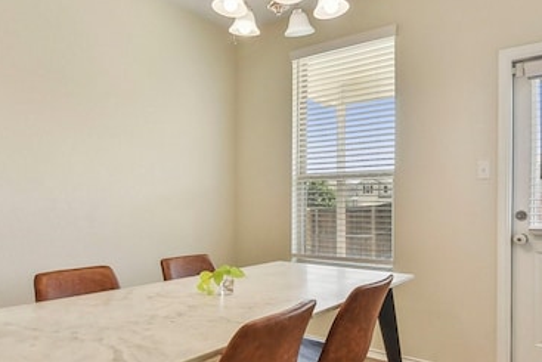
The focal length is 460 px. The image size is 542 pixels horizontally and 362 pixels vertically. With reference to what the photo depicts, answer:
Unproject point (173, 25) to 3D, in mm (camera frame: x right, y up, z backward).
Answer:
(-751, 1180, -3584)

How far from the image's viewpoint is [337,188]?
357 centimetres

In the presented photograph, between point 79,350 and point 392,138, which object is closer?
point 79,350

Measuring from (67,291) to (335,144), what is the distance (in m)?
2.25

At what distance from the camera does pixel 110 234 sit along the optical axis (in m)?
3.07

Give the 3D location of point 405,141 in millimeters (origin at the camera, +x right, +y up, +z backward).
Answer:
(907, 265, -3208)

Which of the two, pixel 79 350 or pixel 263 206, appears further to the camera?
pixel 263 206

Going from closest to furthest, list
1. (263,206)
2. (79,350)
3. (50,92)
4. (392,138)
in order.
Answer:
(79,350) → (50,92) → (392,138) → (263,206)

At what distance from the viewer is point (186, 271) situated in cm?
259

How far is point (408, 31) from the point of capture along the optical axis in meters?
3.23

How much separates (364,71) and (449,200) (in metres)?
1.11

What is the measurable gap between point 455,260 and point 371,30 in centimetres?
168

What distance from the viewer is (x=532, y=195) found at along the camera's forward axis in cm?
280

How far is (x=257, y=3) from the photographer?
359 centimetres

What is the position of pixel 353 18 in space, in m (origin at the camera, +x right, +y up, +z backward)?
(0.60, 1.18, -3.48)

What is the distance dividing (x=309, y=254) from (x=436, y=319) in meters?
1.06

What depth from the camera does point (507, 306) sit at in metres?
2.78

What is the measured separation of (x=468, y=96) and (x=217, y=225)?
213cm

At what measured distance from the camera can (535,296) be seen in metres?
2.75

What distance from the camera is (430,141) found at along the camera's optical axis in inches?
122

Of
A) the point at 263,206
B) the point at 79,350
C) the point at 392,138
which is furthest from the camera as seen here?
the point at 263,206

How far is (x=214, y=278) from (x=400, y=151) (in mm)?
1791
